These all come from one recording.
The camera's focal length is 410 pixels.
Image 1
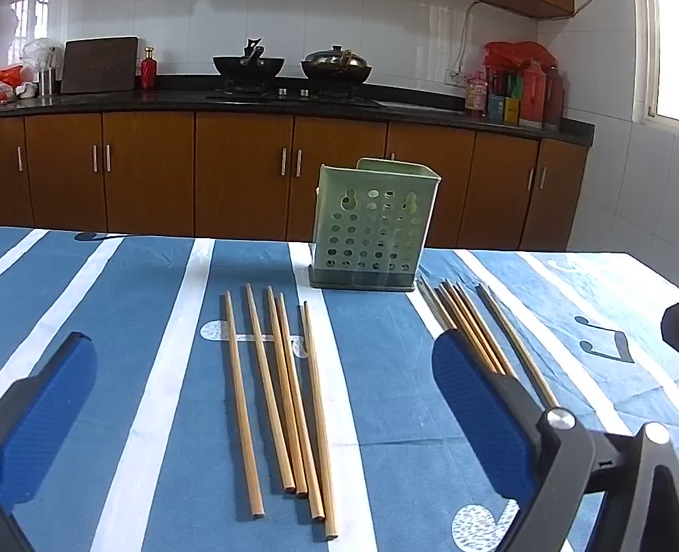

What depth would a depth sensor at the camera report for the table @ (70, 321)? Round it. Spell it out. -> Thirty-three centimetres.
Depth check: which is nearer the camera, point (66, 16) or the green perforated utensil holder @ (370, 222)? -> The green perforated utensil holder @ (370, 222).
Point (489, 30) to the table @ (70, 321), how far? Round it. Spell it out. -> Two hundred forty-six centimetres.
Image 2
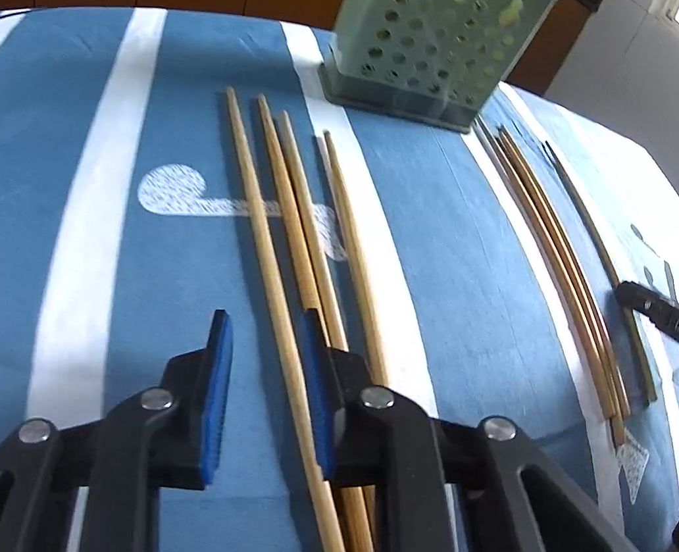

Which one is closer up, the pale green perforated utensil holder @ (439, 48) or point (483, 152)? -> The pale green perforated utensil holder @ (439, 48).
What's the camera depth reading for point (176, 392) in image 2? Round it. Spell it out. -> Eight centimetres.
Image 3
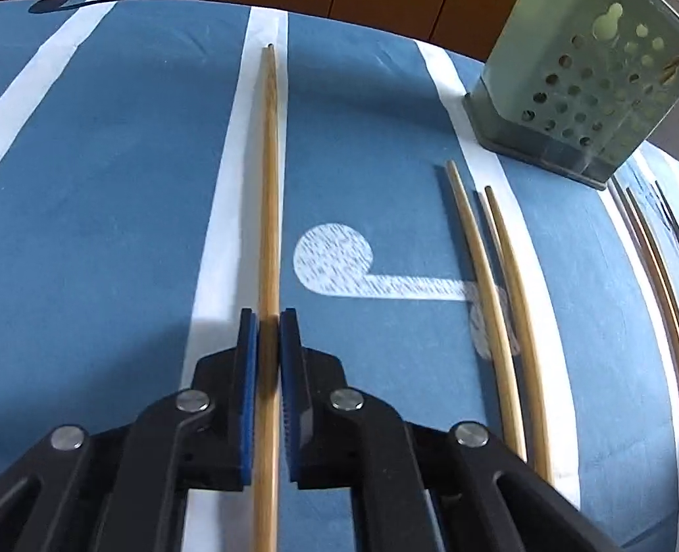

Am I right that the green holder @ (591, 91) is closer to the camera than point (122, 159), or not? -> No.
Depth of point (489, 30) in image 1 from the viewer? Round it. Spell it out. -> One hundred ninety-four centimetres.
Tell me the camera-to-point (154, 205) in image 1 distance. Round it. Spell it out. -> One hundred forty-eight centimetres.
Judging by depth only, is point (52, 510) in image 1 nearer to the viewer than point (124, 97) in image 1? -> Yes.
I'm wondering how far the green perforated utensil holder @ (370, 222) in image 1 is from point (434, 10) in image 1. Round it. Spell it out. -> Two hundred two centimetres.
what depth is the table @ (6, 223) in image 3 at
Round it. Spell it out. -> Twelve centimetres.
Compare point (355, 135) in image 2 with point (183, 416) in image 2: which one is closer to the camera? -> Point (183, 416) in image 2.
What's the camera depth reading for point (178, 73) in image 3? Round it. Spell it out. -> Nineteen centimetres.
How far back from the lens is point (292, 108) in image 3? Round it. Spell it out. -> Twenty centimetres.
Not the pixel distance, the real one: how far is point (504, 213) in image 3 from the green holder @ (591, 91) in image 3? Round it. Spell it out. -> Ten centimetres.
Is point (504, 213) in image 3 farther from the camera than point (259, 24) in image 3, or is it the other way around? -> Point (259, 24) in image 3.
